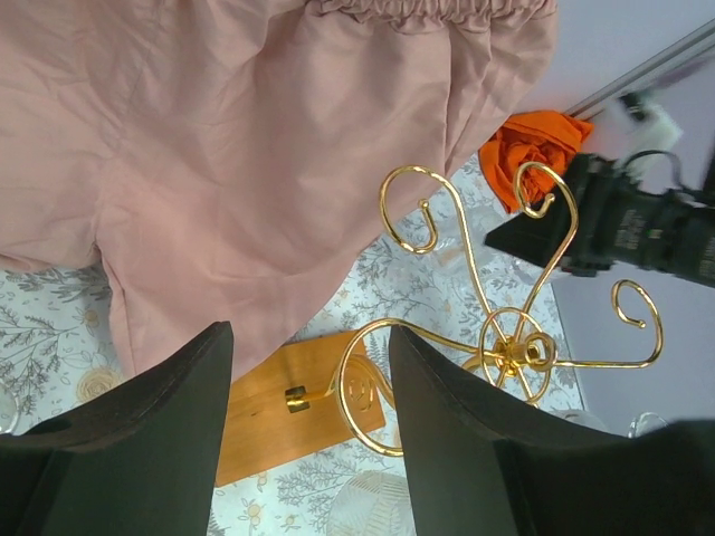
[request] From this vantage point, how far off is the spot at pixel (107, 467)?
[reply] About 5.9 centimetres
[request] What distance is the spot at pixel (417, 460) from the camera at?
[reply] About 10.9 centimetres
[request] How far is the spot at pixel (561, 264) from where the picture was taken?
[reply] About 42.0 centimetres
